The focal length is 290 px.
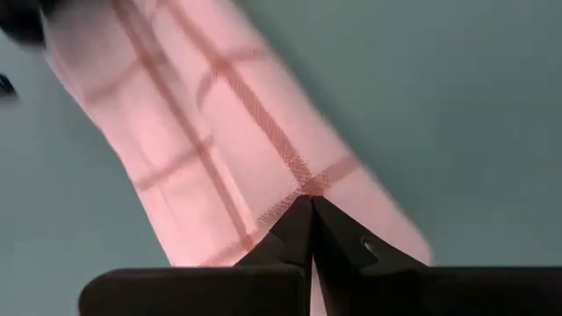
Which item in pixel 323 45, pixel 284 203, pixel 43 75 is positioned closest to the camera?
pixel 284 203

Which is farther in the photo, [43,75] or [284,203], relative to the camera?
[43,75]

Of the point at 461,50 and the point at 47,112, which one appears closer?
the point at 461,50

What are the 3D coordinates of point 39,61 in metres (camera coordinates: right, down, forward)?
(-0.189, -0.078, 0.218)

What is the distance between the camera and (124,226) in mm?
210

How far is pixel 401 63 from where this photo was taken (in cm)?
15.6

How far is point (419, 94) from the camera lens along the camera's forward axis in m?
0.154

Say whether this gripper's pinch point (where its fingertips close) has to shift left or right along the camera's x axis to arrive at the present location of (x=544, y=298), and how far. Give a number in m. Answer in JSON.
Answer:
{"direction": "right", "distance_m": 0.023}

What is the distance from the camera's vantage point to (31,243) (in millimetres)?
237

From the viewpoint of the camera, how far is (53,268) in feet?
0.753

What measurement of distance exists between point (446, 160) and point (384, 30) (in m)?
0.080

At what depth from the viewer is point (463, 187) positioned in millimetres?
147

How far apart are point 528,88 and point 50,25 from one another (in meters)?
0.278

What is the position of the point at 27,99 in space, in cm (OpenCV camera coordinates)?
(-21.3, -5.1, 23.4)

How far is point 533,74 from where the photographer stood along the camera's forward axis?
13.9 cm

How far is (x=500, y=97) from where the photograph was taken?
143 millimetres

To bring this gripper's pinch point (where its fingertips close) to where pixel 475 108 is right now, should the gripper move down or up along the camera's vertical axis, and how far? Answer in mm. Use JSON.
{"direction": "up", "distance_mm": 47}

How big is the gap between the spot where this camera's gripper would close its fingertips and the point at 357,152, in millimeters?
67

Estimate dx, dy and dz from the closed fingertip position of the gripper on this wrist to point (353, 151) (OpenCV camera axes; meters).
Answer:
(0.030, -0.025, 0.055)

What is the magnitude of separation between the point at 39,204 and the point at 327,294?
266mm

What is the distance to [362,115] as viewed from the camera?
16.2cm

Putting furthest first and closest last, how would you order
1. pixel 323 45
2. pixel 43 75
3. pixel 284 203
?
pixel 43 75 → pixel 323 45 → pixel 284 203

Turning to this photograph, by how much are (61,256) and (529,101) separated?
13.05 inches

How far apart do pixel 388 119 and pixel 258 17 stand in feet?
0.343

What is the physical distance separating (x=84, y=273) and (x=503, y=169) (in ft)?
0.952

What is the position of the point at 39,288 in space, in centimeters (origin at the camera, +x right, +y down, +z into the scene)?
(-20.2, 10.5, 23.3)
